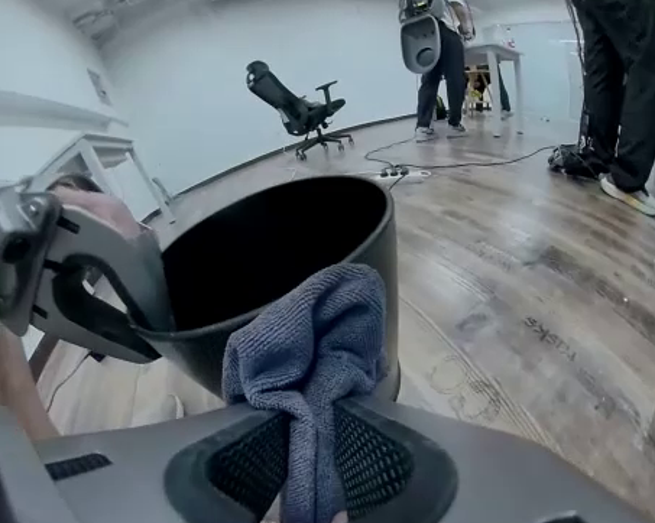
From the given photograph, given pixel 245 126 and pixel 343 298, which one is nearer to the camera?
pixel 343 298

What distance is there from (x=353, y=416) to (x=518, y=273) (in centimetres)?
47.6

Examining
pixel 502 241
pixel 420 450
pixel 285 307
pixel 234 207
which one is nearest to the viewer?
pixel 420 450

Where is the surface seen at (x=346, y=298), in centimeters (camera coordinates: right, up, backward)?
(0.9, -1.7, -9.8)

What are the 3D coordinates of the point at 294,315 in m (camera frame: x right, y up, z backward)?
(-0.015, -0.024, -0.095)

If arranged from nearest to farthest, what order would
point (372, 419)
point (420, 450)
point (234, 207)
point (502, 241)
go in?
point (420, 450) < point (372, 419) < point (234, 207) < point (502, 241)

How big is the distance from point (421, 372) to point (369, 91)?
457.0 centimetres

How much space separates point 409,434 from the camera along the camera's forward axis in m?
0.056

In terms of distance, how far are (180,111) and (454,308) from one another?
12.740ft

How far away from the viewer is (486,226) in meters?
0.525

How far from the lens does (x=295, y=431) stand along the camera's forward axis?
0.256ft

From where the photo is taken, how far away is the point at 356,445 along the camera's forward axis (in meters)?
0.070

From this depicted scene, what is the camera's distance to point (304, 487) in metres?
0.069

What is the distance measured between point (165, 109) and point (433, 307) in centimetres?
393.6

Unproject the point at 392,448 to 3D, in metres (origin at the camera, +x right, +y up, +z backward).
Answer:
(0.022, -0.060, -0.055)

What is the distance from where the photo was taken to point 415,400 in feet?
0.796

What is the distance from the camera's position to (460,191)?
28.65 inches

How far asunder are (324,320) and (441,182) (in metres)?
0.935

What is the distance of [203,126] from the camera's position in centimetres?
272.5

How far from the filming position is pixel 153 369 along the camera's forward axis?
37.1 cm

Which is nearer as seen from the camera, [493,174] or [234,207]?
[234,207]

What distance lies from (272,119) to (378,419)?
3.876 m
